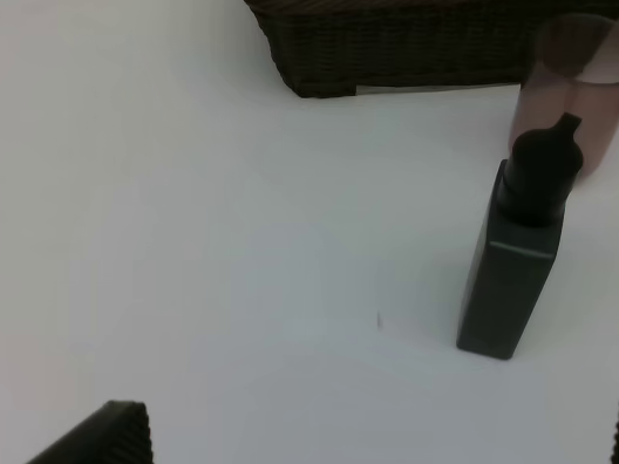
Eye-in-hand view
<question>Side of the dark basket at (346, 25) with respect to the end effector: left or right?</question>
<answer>Left.</answer>
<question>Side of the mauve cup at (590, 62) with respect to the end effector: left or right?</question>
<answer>Right.</answer>
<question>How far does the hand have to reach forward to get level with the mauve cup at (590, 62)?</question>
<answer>14.6 in.</answer>
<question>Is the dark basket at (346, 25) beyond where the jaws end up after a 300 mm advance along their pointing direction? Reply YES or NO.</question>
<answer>YES.</answer>
